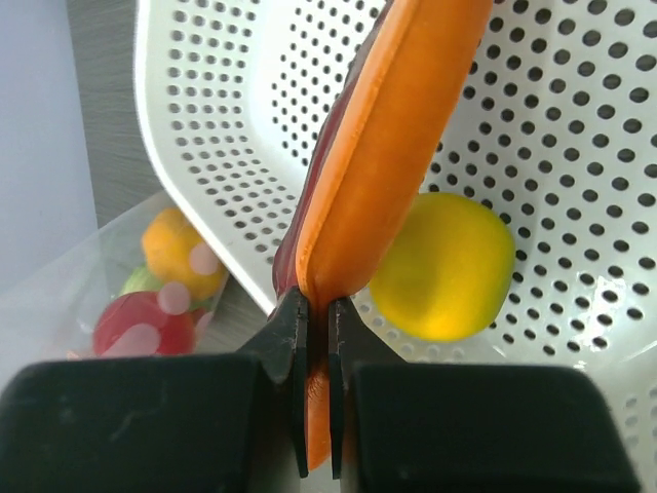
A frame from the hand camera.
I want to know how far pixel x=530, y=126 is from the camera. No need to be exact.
19 cm

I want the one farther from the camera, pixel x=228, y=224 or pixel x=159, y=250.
pixel x=159, y=250

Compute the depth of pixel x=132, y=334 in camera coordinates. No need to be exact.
31 cm

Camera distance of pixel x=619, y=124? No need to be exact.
17 cm

